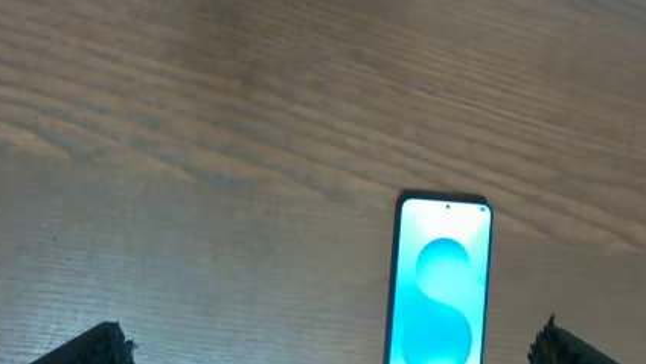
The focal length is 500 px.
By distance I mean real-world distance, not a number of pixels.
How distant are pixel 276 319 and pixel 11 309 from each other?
6.08 inches

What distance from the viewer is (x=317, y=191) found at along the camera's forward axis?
0.336 meters

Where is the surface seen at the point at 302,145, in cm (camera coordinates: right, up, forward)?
(-1.4, 2.5, 33.4)

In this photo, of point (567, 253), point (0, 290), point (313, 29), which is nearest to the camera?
point (0, 290)

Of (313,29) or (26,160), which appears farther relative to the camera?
(313,29)

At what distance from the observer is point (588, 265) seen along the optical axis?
15.64 inches

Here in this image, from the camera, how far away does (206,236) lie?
0.316 m

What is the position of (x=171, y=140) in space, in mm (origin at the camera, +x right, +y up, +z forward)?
(-95, 26, 311)

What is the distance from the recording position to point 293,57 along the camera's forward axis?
1.093ft

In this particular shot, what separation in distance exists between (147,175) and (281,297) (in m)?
0.116

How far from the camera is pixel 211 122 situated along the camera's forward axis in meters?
0.318

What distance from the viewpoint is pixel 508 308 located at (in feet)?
1.233

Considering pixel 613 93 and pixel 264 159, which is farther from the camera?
pixel 613 93

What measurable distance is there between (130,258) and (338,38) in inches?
7.79

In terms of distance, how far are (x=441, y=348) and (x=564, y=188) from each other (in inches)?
6.45

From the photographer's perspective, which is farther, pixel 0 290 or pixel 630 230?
pixel 630 230

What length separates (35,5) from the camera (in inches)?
11.47

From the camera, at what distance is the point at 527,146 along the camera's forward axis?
38.4 cm

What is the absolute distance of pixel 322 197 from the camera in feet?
1.106

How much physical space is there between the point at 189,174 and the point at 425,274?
0.175 meters

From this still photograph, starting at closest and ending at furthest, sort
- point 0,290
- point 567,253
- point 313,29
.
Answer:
point 0,290
point 313,29
point 567,253

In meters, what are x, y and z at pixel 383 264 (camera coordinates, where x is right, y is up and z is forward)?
(0.042, -0.058, 0.348)

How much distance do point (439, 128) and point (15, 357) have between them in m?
0.306
